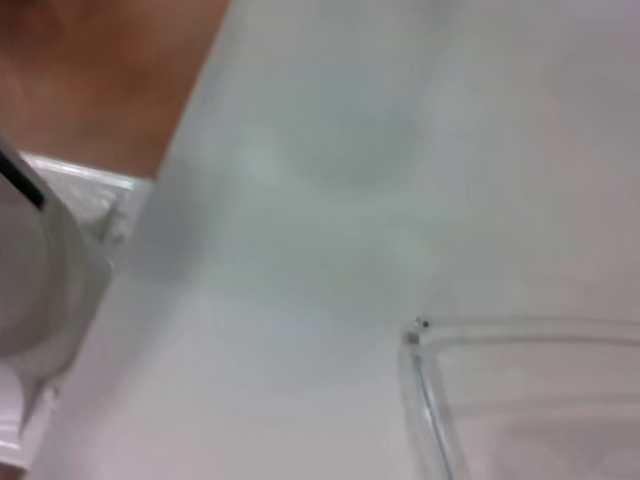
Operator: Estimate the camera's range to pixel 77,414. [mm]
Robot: 256
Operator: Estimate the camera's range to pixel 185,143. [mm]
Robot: 298
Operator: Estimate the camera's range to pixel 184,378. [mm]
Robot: 263
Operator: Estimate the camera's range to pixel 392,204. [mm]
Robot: 296
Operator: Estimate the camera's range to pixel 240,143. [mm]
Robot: 300
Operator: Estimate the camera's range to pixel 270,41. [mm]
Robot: 321
